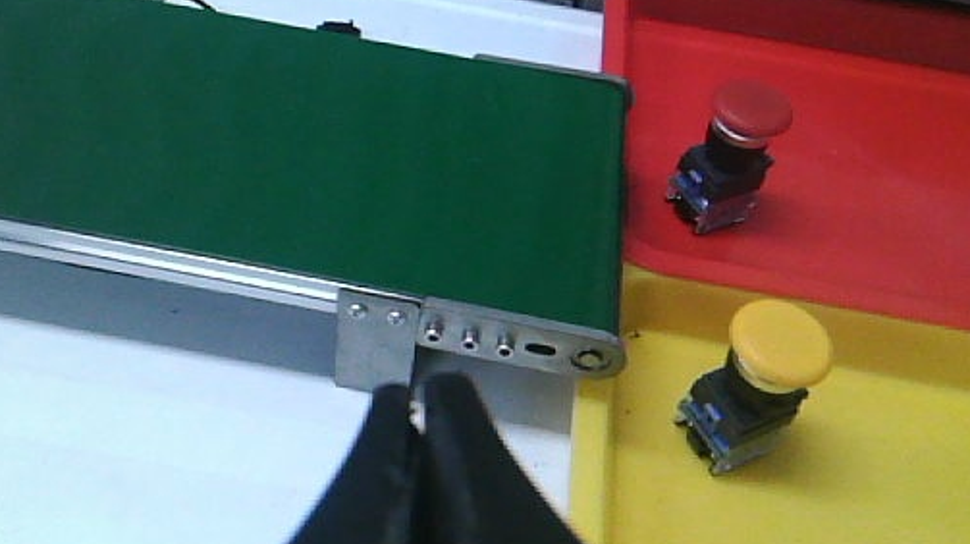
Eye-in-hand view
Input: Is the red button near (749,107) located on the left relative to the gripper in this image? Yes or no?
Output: No.
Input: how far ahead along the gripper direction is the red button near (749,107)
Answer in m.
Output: Roughly 0.336 m.
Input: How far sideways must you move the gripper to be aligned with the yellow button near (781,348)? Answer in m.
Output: 0.132 m to the right.
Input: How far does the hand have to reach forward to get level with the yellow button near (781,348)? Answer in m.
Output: Roughly 0.216 m.
